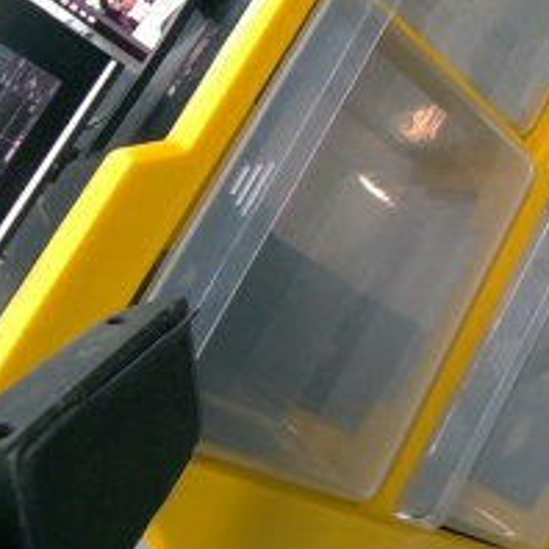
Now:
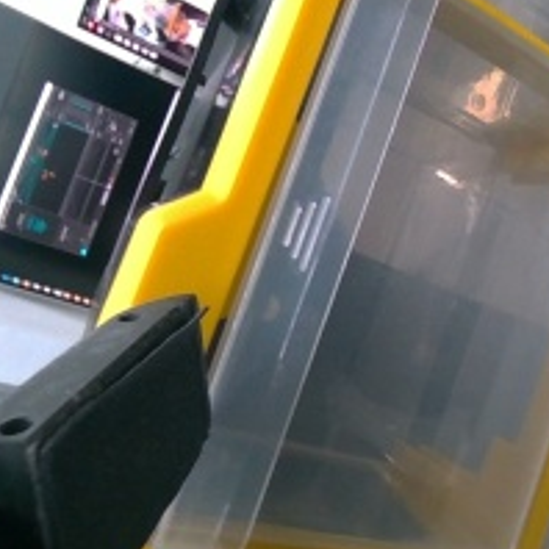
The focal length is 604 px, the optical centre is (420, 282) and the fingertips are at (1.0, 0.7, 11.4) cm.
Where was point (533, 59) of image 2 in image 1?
[456, 95]
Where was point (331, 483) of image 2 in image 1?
[232, 422]
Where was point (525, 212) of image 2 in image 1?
[428, 220]
